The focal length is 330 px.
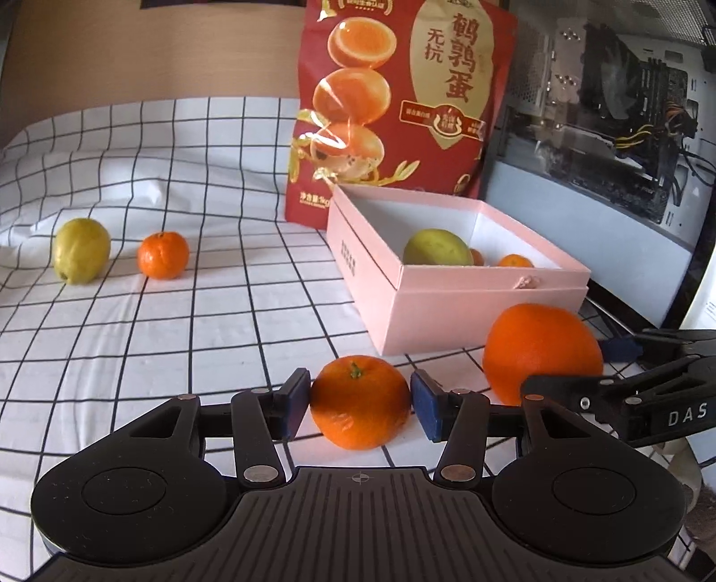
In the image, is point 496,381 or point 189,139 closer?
point 496,381

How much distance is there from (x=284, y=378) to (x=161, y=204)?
265 millimetres

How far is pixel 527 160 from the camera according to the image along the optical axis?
0.440m

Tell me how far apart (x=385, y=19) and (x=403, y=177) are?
0.201 m

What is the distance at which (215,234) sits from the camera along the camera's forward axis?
0.360 m

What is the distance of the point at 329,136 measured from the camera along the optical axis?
355 mm

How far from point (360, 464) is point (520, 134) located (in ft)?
1.646

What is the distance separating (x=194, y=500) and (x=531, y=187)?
1.475ft

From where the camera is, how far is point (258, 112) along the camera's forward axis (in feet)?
1.246

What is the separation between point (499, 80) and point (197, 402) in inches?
18.64

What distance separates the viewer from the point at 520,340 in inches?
6.73

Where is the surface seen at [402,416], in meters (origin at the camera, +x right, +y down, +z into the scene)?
(0.019, 0.051, 0.135)

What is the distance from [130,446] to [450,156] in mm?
409

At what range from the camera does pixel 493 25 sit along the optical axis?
304 mm

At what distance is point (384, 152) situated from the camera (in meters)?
0.358

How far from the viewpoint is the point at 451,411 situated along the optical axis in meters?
0.102

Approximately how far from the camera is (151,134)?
34.1 centimetres

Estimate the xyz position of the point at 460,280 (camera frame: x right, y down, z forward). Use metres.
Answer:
(0.065, -0.009, 0.207)

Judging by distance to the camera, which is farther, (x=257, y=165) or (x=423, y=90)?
(x=257, y=165)

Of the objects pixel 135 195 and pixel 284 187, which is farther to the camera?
pixel 284 187

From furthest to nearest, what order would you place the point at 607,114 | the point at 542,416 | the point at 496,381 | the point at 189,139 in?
1. the point at 189,139
2. the point at 607,114
3. the point at 496,381
4. the point at 542,416

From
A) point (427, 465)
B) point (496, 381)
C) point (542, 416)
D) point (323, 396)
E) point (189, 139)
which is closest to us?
point (542, 416)

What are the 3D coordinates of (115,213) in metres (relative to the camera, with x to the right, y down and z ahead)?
(-0.270, -0.091, 0.291)
